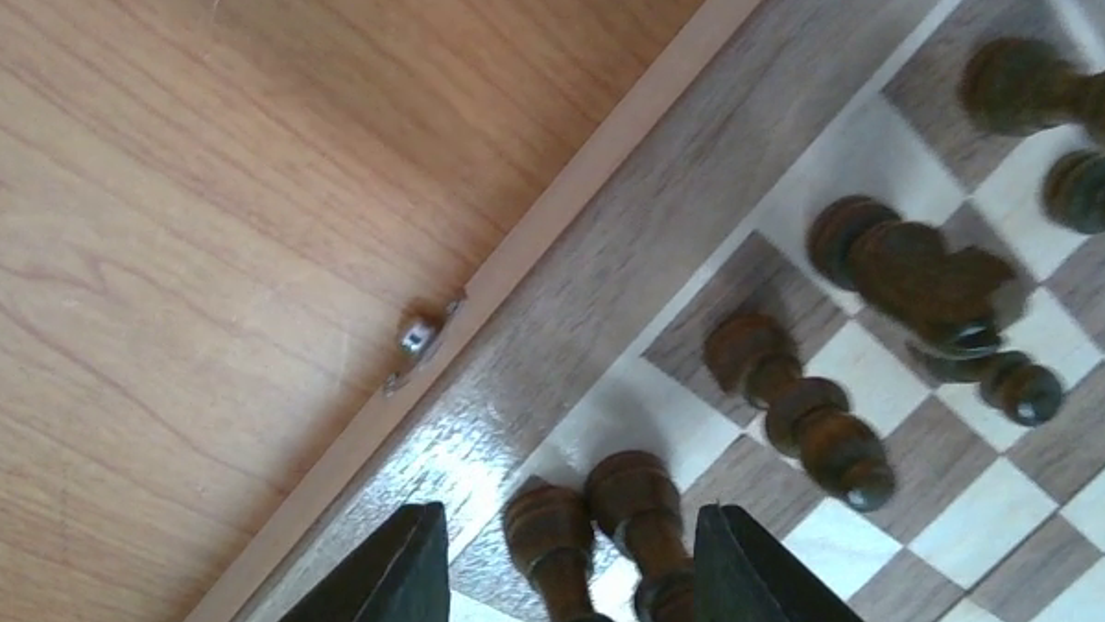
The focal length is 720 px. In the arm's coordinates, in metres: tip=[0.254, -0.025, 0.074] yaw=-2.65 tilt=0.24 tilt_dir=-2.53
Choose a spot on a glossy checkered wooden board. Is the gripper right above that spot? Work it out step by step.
Glossy checkered wooden board: pixel (1011, 565)
Where the gripper would land: (522, 395)
Error right in the picture ≈ 0.122 m
Error up in the picture ≈ -0.066 m
Picture right, in the arm's axes = (cos(yaw), sin(yaw)) = (cos(-2.65), sin(-2.65)) = (-0.882, -0.472)
Picture up, in the arm's axes = (-sin(yaw), cos(yaw)) = (0.472, -0.882)
Move = error right * picture right + error up * picture up = 0.122 * (-0.882, -0.472) + (-0.066) * (0.472, -0.882) = (-0.139, 0.001) m
Goal = tip + move = (0.254, -0.025) + (-0.139, 0.001) = (0.115, -0.024) m
Distance to move = sqrt((-0.139)^2 + 0.001^2) = 0.139 m
Lined up (within 0.02 m)? 0.139 >= 0.02, so no
